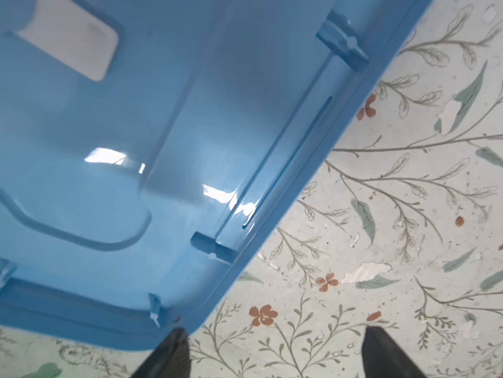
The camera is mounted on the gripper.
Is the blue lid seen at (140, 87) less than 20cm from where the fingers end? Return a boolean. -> True
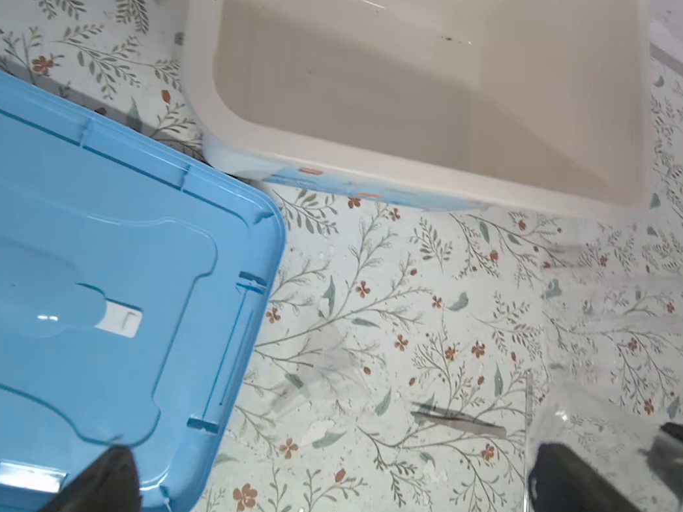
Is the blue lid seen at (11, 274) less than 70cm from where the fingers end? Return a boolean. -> True
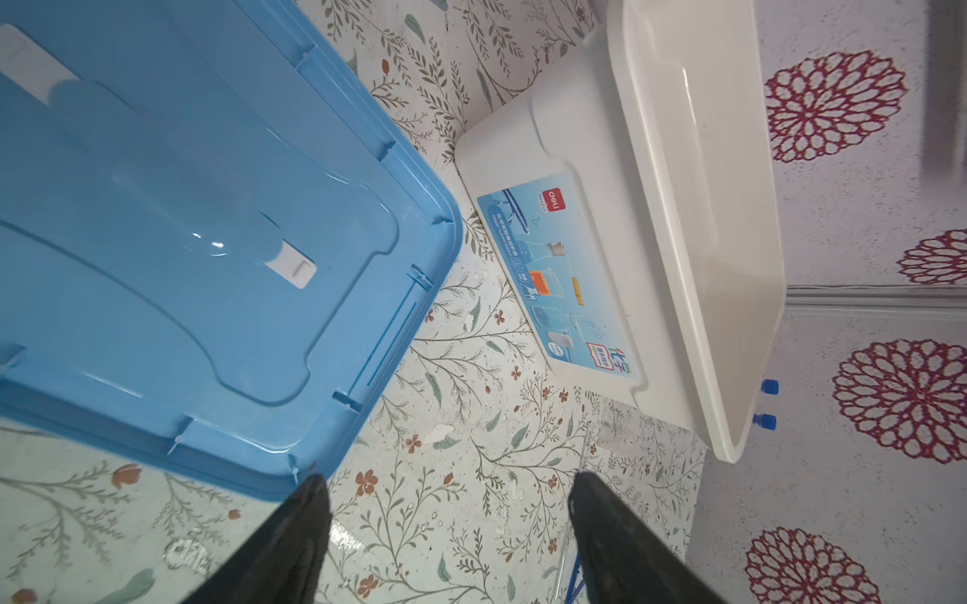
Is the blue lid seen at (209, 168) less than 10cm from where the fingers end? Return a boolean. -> False
